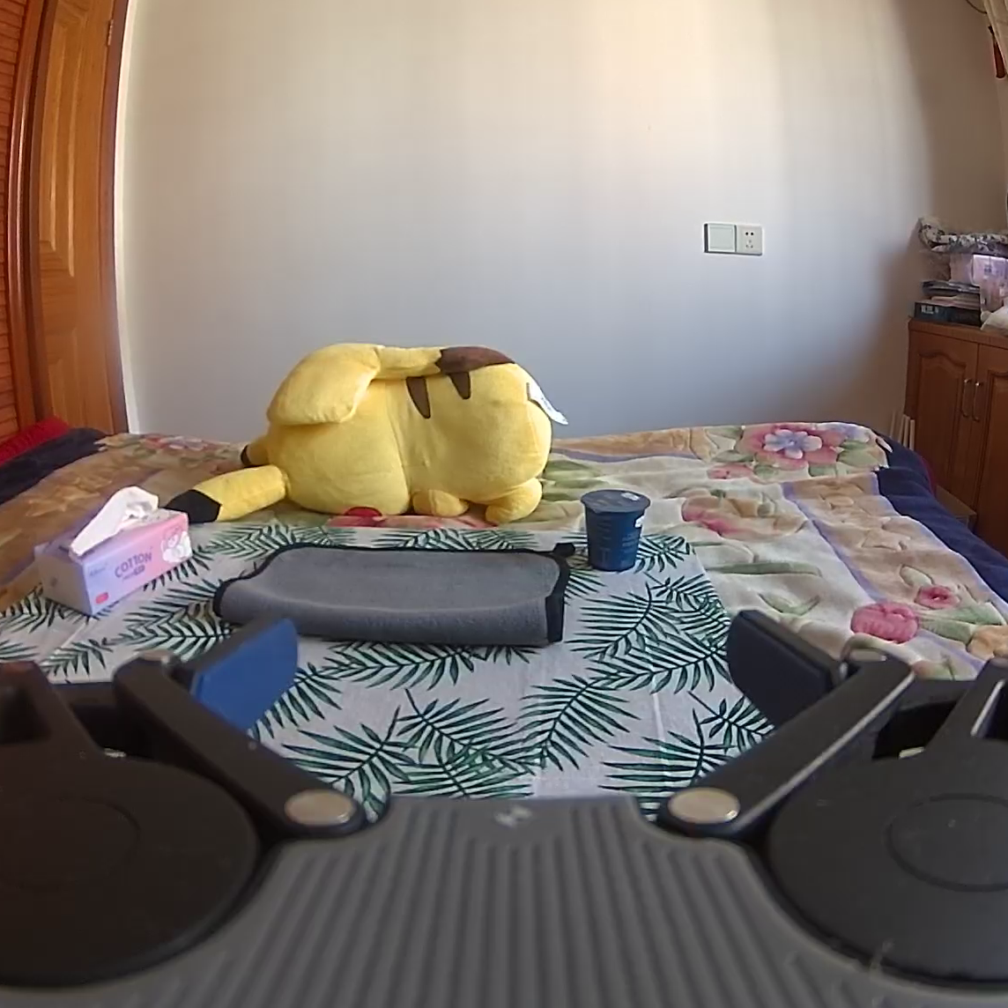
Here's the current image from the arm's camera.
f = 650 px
Versus the pink tissue box at x=88, y=583, is the yellow plush toy further right or further left in the image?
(1) right
(2) left
-> (1) right
Which way across the photo must the cup be dragged so that it reaches the yellow plush toy? Pick right or left.
(1) right
(2) left
-> (2) left
Hey, can you tell me if the cup is narrower than 10 cm?
(1) Yes
(2) No
-> (1) Yes
Would carrying the pink tissue box at x=88, y=583 to the yellow plush toy move it farther from the camera or closer to the camera?
(1) closer
(2) farther
-> (2) farther
